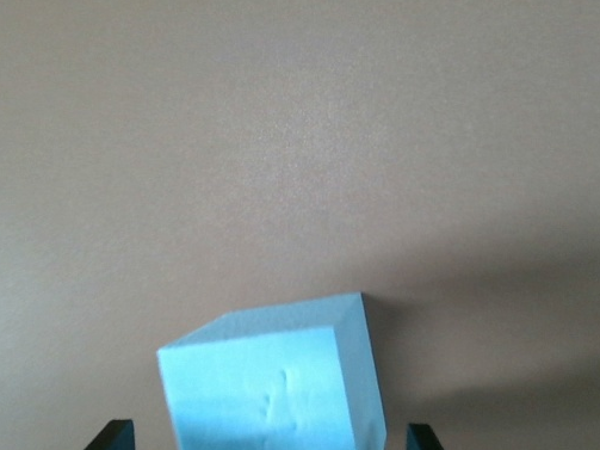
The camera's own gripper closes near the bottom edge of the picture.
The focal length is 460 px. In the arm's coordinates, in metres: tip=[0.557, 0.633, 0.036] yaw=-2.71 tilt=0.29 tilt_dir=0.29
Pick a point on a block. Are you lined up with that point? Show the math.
Block: at (273, 424)
Going straight down, the gripper lands at: (274, 432)
Error right in the picture ~ 0.012 m
Error up in the picture ~ 0.018 m
Picture right, in the arm's axes = (cos(yaw), sin(yaw)) = (cos(-2.71), sin(-2.71)) = (-0.908, -0.418)
Picture up, in the arm's axes = (-sin(yaw), cos(yaw)) = (0.418, -0.908)
Move = error right * picture right + error up * picture up = 0.012 * (-0.908, -0.418) + 0.018 * (0.418, -0.908) = (-0.003, -0.021) m
Target = tip + move = (0.557, 0.633) + (-0.003, -0.021) = (0.554, 0.612) m
Length of the move = sqrt((-0.003)**2 + (-0.021)**2) = 0.021 m
Lined up (within 0.02 m)? 0.021 >= 0.02, so no
